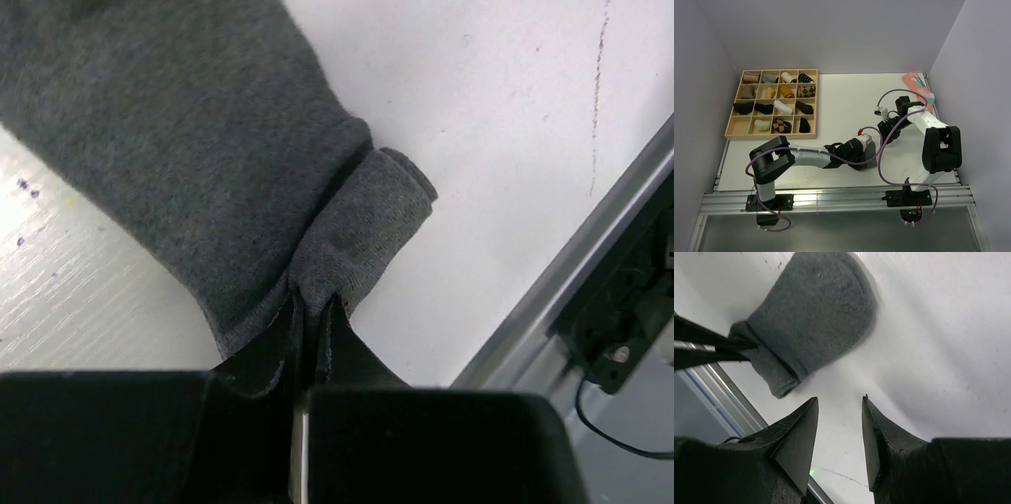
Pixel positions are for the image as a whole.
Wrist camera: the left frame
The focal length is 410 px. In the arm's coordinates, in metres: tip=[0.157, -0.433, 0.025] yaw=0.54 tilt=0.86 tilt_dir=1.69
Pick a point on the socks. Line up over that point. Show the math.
Socks: at (179, 137)
Going straight down, the gripper lands at: (306, 295)
Error right in the picture ≈ -0.045 m
Error up in the picture ≈ 0.056 m
Picture right, in the arm's axes = (cos(yaw), sin(yaw)) = (cos(0.54), sin(0.54)) = (0.858, 0.514)
Picture up, in the arm's axes = (-sin(yaw), cos(yaw)) = (-0.514, 0.858)
Move = error right × picture right + error up × picture up = -0.045 × (0.858, 0.514) + 0.056 × (-0.514, 0.858) = (-0.067, 0.025) m
New position = tip + move = (0.157, -0.433) + (-0.067, 0.025) = (0.090, -0.408) m
Length of the move = √((-0.067)² + 0.025²) = 0.072 m
Lined up before moving (within 0.02 m)? 0.072 ≥ 0.02, so no
